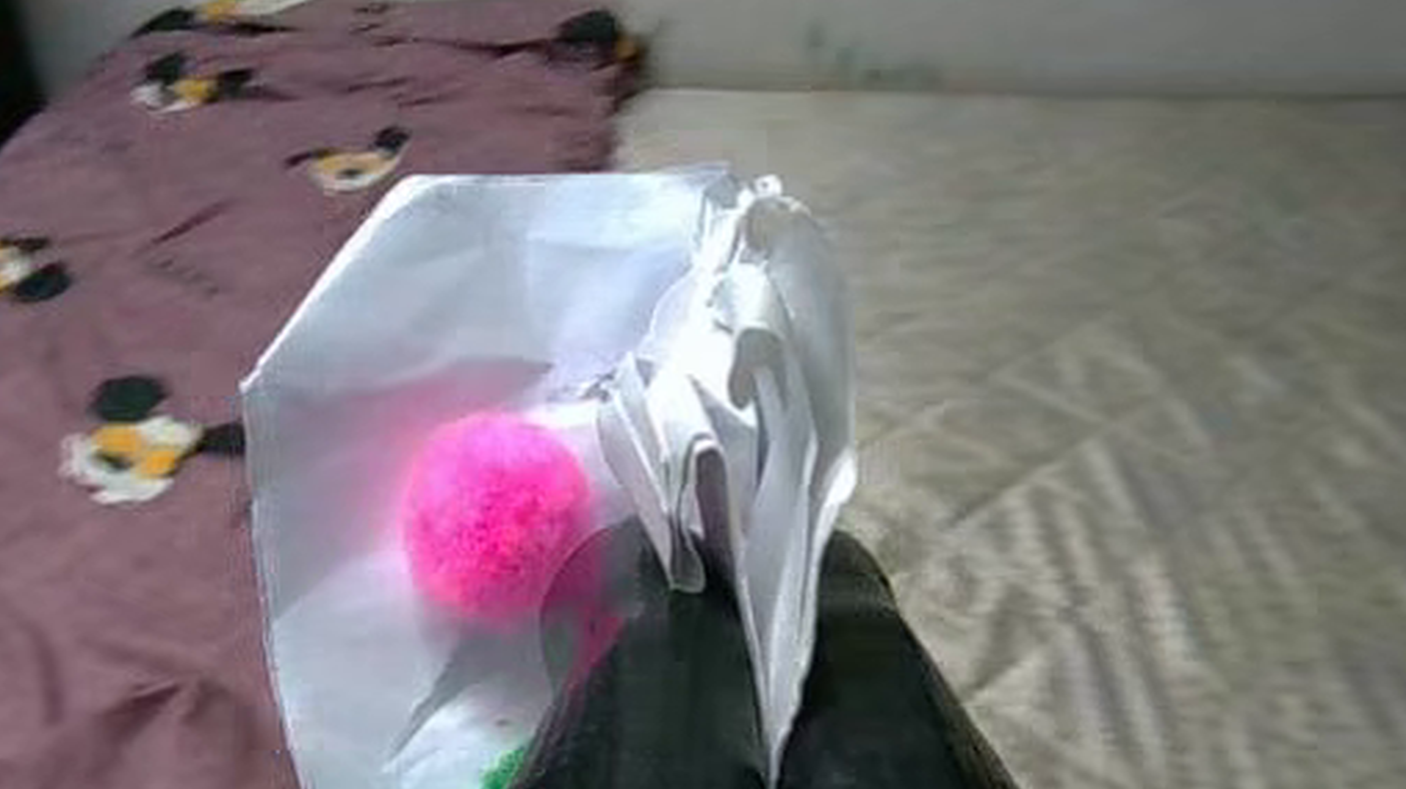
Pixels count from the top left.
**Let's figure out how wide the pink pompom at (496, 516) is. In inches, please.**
0.7 in.

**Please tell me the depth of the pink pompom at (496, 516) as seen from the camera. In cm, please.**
10.7 cm.

